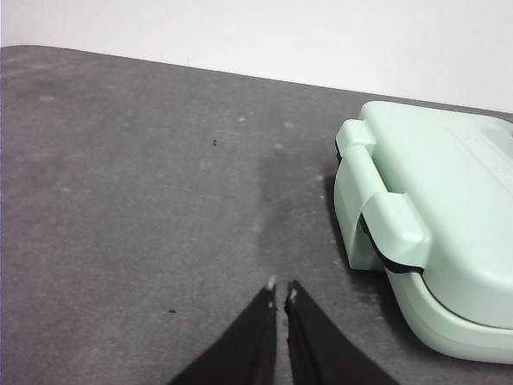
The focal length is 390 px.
How big is the gap between the gripper tips and the mint-green appliance at [442, 199]? A rough figure will do. Spell it out.
Sixteen centimetres.

